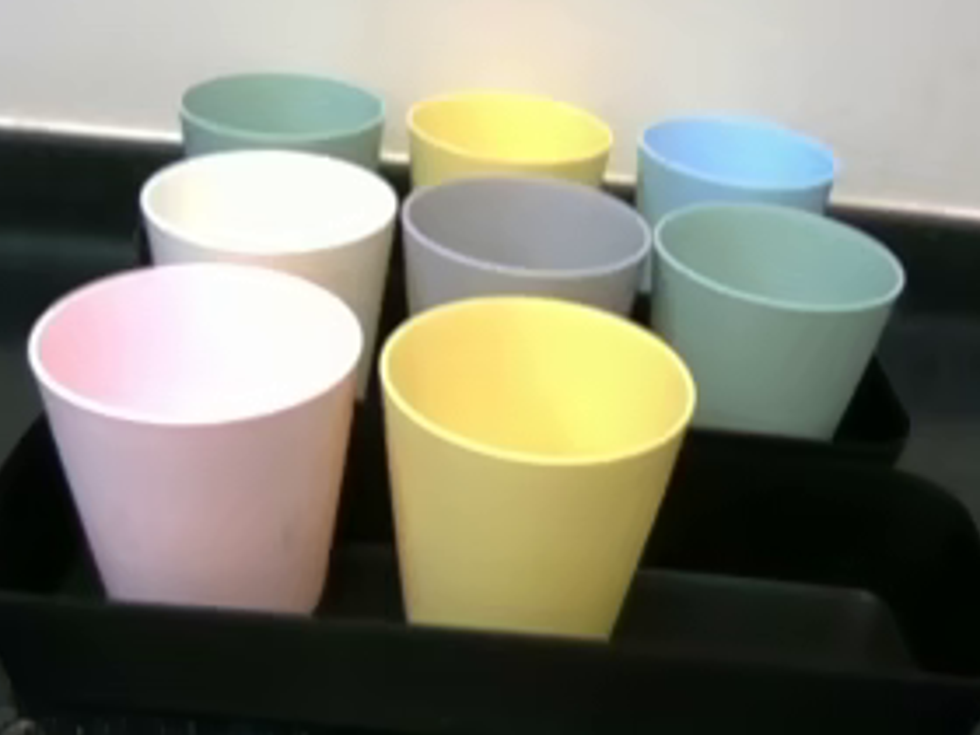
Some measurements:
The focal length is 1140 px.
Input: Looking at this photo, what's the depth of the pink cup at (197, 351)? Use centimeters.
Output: 29.9cm.
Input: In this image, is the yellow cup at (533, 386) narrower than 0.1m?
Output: Yes.
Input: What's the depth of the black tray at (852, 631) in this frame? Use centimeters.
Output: 33.9cm.
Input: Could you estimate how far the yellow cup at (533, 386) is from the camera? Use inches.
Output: 12.0in.
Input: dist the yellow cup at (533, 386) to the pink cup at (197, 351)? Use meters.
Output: 0.089m.
